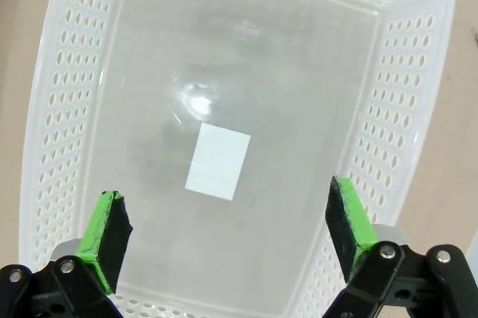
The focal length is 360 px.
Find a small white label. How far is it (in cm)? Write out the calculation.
Position in the image: (217, 160)
Edge pixels: (208, 195), (226, 129)
Apparent size = sqrt((226 - 208)**2 + (195 - 129)**2) = 68 px
True size ~ 5.1 cm
Depth = focal length * true size / apparent size = 360 * 5.1 / 68 = 27.0 cm
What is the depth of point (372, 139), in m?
0.23
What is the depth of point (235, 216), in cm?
26.1
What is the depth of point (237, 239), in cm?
26.3
